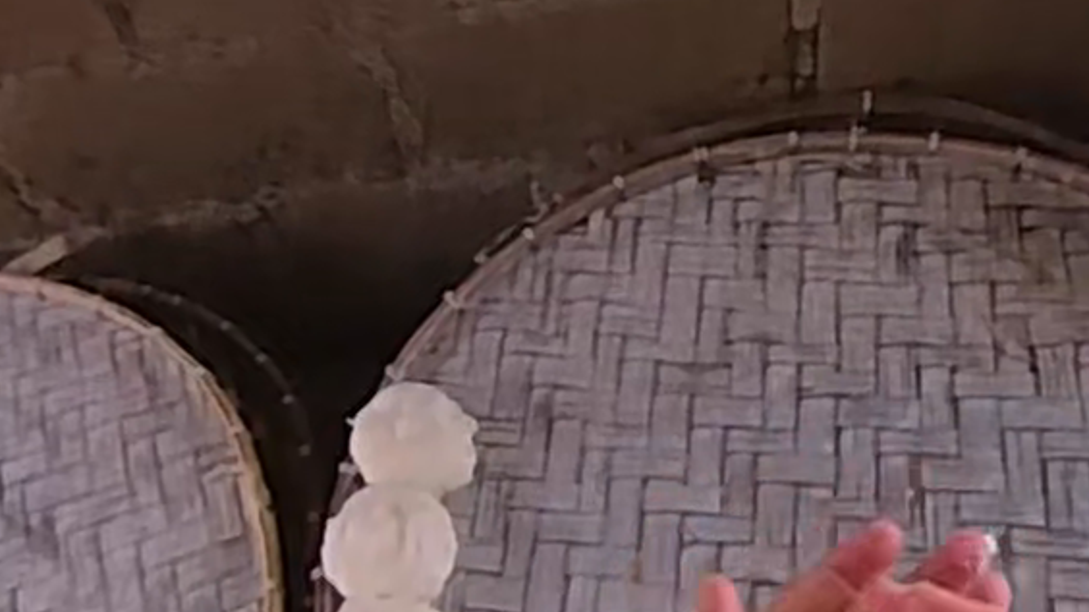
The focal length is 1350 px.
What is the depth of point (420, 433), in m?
0.92
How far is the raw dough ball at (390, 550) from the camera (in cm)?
89.8
